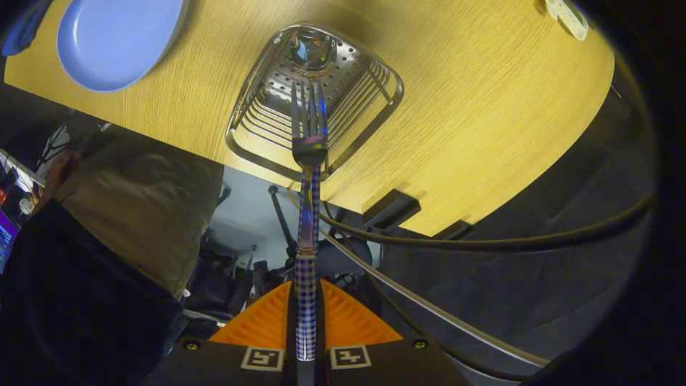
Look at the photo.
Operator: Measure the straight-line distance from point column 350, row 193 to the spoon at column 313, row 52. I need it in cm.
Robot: about 21 centimeters
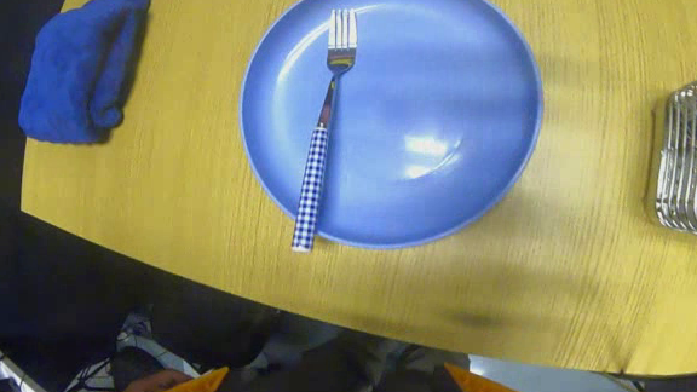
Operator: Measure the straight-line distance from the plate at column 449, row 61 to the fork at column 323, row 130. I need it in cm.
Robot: about 10 centimeters
